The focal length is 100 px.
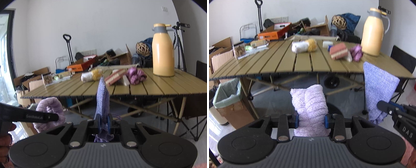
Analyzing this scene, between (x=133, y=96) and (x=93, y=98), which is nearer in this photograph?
(x=133, y=96)

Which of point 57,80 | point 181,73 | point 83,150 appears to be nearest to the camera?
point 83,150

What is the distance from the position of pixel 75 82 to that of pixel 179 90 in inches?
21.15

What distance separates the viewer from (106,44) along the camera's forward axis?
125.8 centimetres

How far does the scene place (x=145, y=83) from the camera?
15.49 inches

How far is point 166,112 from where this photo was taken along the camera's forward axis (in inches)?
34.95

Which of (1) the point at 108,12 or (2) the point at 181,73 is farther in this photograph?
(1) the point at 108,12

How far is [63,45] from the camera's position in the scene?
1.365m

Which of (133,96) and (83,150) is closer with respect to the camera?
(83,150)

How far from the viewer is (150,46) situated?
961 millimetres

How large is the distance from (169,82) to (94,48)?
1.206 meters

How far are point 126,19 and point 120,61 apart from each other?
751 millimetres

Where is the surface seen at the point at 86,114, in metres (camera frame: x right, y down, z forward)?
(-0.205, 0.254, 1.108)

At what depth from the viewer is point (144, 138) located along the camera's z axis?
0.203 ft

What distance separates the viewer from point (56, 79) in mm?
757

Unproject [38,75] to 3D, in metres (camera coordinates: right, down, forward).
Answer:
(-1.249, -0.328, 1.498)

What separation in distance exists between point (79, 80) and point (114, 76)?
308 millimetres

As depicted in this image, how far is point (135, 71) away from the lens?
359 millimetres

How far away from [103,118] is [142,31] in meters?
1.421

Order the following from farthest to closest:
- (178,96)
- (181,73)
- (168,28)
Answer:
(181,73), (168,28), (178,96)

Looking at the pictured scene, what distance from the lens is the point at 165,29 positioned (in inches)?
14.41

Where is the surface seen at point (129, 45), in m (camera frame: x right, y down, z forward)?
(0.360, -0.669, 1.196)

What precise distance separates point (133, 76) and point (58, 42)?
155.5cm
